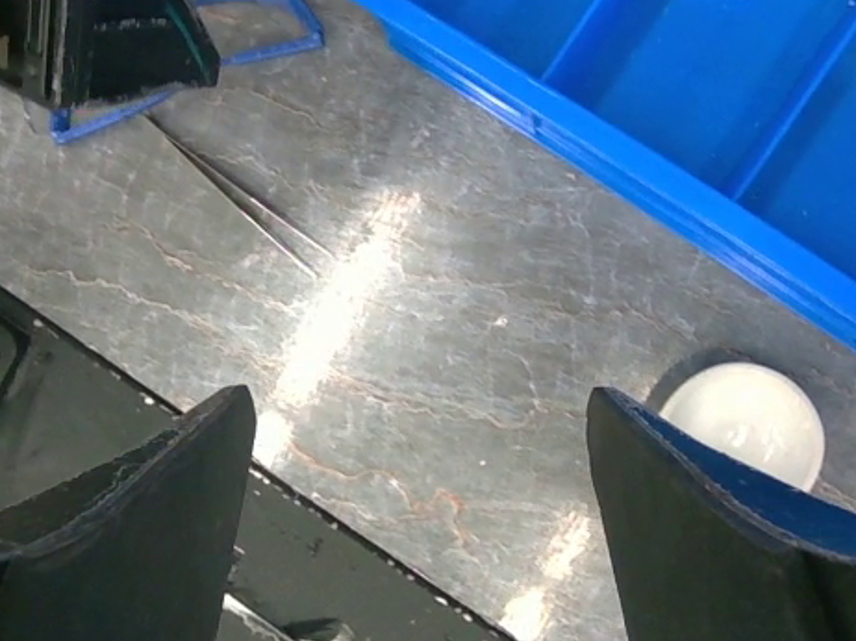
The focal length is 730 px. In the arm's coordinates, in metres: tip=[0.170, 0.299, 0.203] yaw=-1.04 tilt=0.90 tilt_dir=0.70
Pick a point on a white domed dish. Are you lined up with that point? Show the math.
White domed dish: pixel (747, 412)
Where the gripper would land, going straight down: (506, 355)
Error right in the image ≈ 0.102 m
Error up in the image ≈ -0.023 m
Image right, in the arm's axes = (cos(yaw), sin(yaw)) = (cos(-1.04), sin(-1.04)) = (0.506, -0.862)
Image up, in the arm's axes = (-sin(yaw), cos(yaw)) = (0.862, 0.506)
Move = error right * image right + error up * image up = 0.102 * (0.506, -0.862) + (-0.023) * (0.862, 0.506) = (0.032, -0.100) m
Target = tip + move = (0.170, 0.299) + (0.032, -0.100) = (0.202, 0.199) m
Distance to move = sqrt(0.032^2 + (-0.100)^2) = 0.105 m
Lined up (within 0.02 m)? 0.105 >= 0.02, so no
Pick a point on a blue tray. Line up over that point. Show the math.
Blue tray: pixel (710, 28)
Where the gripper would land, going straight down: (506, 355)
Error right in the image ≈ 0.090 m
Error up in the image ≈ 0.143 m
Image right, in the arm's axes = (cos(yaw), sin(yaw)) = (cos(-1.04), sin(-1.04)) = (0.506, -0.862)
Image up, in the arm's axes = (-sin(yaw), cos(yaw)) = (0.862, 0.506)
Move = error right * image right + error up * image up = 0.090 * (0.506, -0.862) + 0.143 * (0.862, 0.506) = (0.169, -0.005) m
Target = tip + move = (0.170, 0.299) + (0.169, -0.005) = (0.339, 0.294) m
Distance to move = sqrt(0.169^2 + (-0.005)^2) = 0.169 m
Lined up to begin with (within 0.02 m)? 0.169 >= 0.02, so no
